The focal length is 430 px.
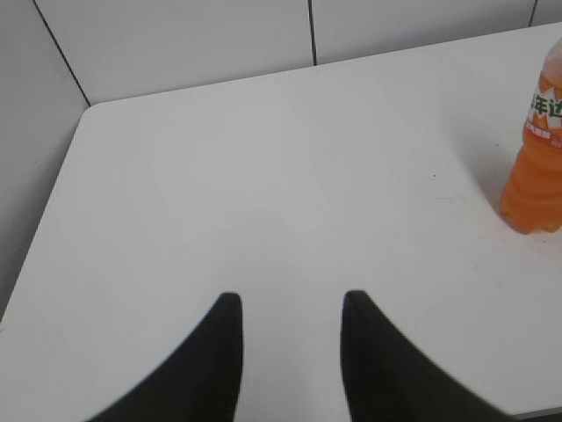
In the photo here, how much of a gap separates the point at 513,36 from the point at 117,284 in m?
0.667

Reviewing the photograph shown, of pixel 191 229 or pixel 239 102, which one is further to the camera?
pixel 239 102

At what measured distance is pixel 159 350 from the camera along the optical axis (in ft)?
1.277

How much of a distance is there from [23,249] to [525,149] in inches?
22.35

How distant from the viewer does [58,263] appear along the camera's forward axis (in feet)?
1.573

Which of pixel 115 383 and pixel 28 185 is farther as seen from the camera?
pixel 28 185

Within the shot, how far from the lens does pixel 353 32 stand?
686mm

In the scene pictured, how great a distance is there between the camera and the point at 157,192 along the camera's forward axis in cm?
53.9

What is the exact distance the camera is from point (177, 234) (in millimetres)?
485

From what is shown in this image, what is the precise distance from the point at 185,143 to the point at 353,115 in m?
0.235

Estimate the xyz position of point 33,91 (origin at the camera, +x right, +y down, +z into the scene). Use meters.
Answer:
(-0.341, -0.144, 0.602)

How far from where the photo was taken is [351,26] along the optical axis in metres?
0.680

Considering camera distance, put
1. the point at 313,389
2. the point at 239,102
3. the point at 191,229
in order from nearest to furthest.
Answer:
the point at 313,389, the point at 191,229, the point at 239,102

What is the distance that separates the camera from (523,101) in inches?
22.14

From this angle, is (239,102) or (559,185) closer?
(559,185)

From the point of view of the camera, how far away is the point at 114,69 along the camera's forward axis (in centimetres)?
69.8

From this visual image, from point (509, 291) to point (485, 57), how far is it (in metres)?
0.403

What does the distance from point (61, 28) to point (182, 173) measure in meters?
0.315

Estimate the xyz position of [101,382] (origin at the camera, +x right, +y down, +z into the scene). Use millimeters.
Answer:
(-155, 160, 376)

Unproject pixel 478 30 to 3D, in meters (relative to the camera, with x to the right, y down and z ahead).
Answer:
(0.321, -0.271, 0.710)

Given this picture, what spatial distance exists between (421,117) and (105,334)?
44.9cm

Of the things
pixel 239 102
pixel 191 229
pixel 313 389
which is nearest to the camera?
pixel 313 389

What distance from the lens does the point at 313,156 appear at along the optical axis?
545 millimetres
